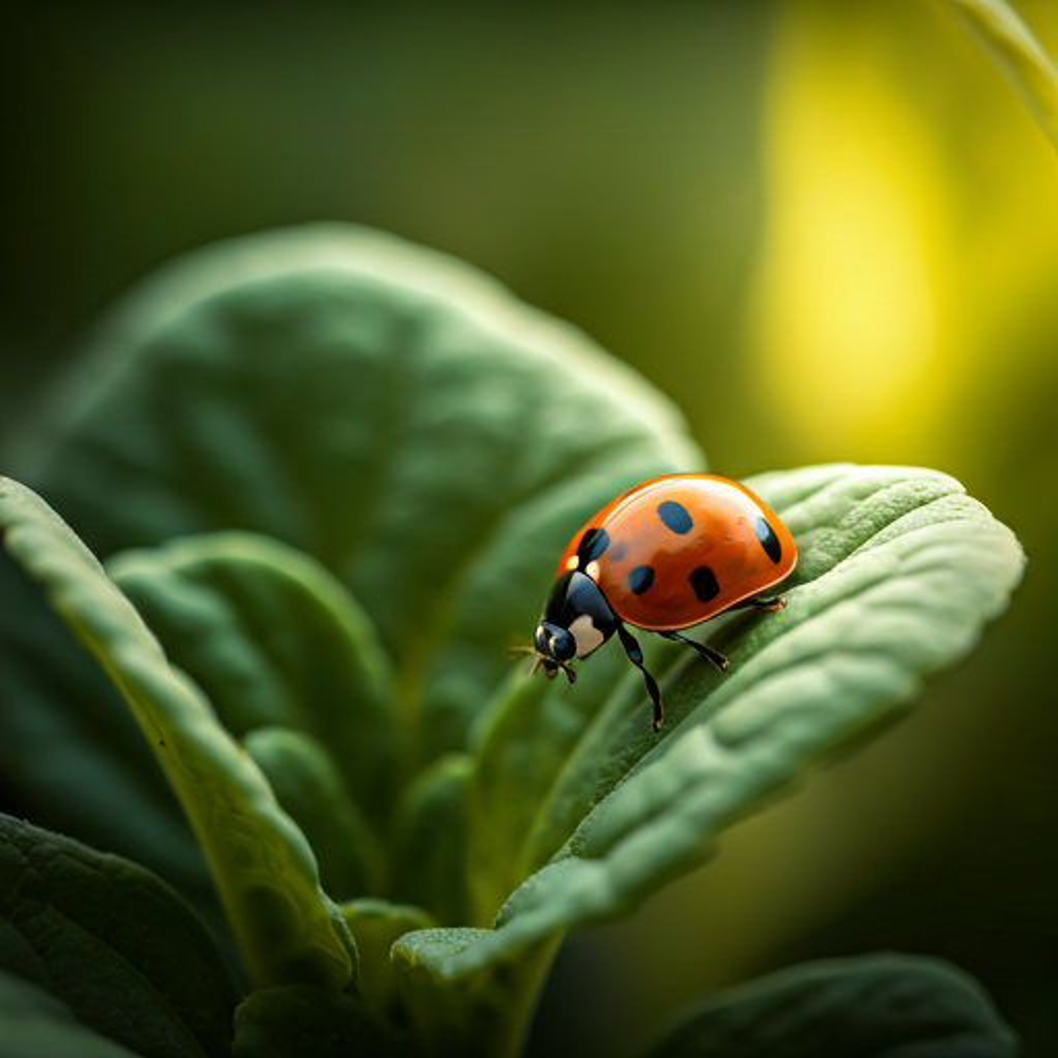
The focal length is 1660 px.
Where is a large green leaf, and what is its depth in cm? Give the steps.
Pixel: (356, 437)
Edge pixels: (77, 375), (697, 468)
Apparent size = √((697 − 77)² + (468 − 375)²) = 627 px
Actual size ≈ 1.8 cm
Depth = focal length × actual size ÷ apparent size = 1660 × 1.8 ÷ 627 = 4.8 cm
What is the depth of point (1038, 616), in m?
0.05
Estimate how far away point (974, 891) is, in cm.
4.8
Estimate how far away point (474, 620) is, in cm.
4.6
